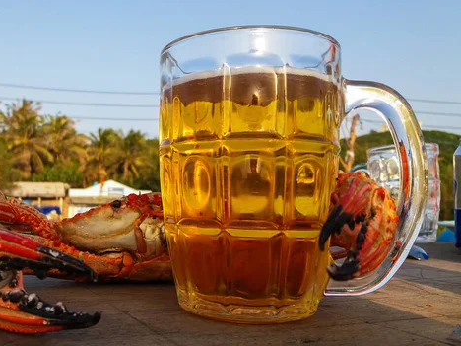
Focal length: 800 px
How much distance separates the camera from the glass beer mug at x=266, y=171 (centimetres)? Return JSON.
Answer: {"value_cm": 37.4}
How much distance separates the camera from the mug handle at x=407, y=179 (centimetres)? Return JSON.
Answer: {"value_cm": 39.5}
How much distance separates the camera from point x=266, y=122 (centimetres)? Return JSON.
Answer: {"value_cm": 37.6}
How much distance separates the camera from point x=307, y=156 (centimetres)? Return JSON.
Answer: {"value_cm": 38.2}
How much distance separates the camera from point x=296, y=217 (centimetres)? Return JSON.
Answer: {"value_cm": 37.5}
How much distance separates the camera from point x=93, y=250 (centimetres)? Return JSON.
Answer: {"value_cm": 48.8}
